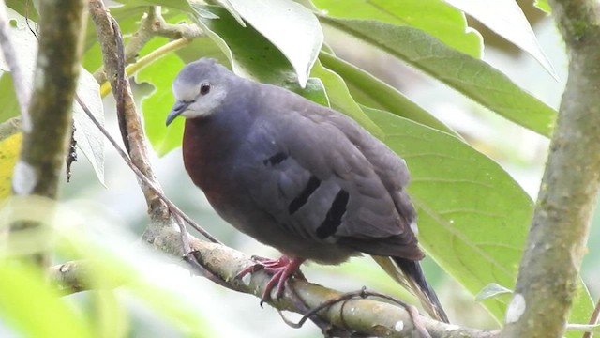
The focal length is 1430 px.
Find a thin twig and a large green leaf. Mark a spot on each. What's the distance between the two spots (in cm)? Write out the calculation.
Thin twig: pixel (142, 176), depth ≈ 65.8 cm
Large green leaf: pixel (454, 71), depth ≈ 70.6 cm
Gap across the image ≈ 15.7 cm
Depth gap = 70.6 − 65.8 = 4.8 cm
Distance = √(gap across the image² + depth gap²) = √(15.7² + 4.8²) = 16.4 cm
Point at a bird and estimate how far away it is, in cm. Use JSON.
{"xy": [298, 179], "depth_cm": 74.3}
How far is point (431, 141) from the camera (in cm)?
70.8
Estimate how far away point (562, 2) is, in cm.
50.4
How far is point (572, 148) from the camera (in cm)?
49.8
